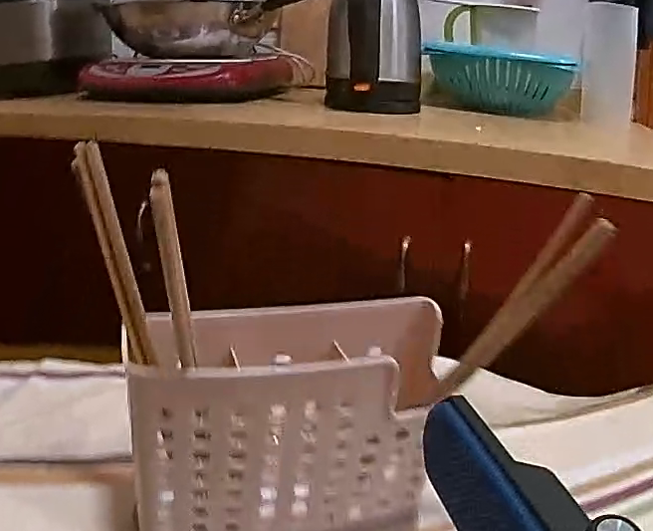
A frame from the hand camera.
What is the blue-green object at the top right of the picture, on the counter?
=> A plastic basket or colander
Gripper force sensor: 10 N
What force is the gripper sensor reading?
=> 10 N
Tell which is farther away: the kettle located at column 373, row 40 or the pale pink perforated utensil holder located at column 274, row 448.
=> The kettle lies farther out.
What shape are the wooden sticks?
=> They are long, thin and straight.
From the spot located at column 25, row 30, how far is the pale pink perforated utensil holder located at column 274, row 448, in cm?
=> Looks like 91.2 cm.
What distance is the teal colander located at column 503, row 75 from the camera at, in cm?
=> It's about 91.9 cm away.
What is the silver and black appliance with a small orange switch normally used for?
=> Boiling water
